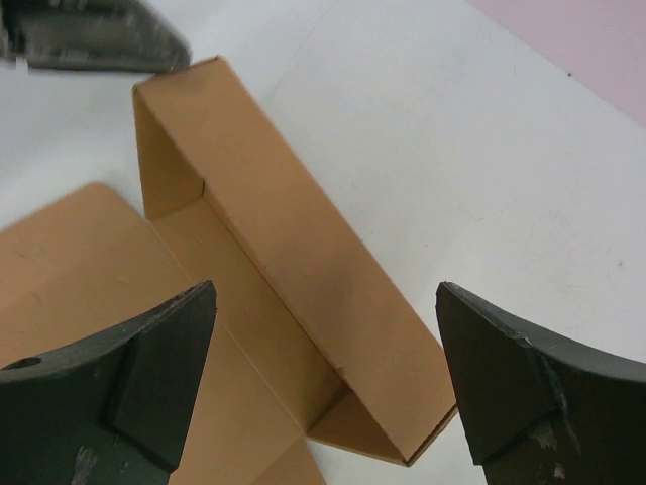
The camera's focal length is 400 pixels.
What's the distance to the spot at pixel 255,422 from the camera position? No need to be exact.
I'd say 36 centimetres.

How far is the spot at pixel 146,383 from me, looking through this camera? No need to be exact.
About 9 centimetres from the camera.

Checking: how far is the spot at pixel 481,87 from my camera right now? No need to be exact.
Approximately 54 centimetres.

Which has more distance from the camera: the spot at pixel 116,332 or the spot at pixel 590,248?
I'd go with the spot at pixel 590,248.

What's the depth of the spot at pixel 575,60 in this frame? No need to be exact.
That's 55 centimetres.

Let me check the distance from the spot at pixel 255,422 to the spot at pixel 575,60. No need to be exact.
Around 63 centimetres, point to point.

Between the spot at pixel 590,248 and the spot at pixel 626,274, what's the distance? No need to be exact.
Best guess: 6 centimetres.

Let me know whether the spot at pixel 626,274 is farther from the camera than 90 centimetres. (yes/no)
No.

